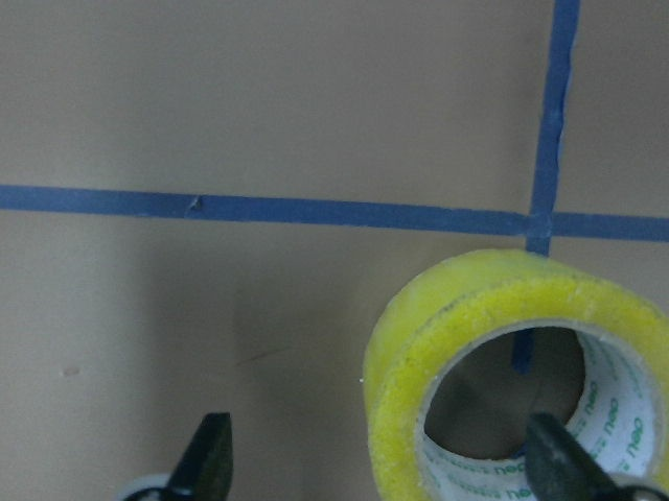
viewer distance to pixel (154, 36): 17 cm
pixel (471, 213) range from camera: 18 cm
depth to pixel (289, 153): 17 cm
depth reading for pixel (569, 29): 17 cm
sensor-to-pixel (486, 194) distance: 18 cm
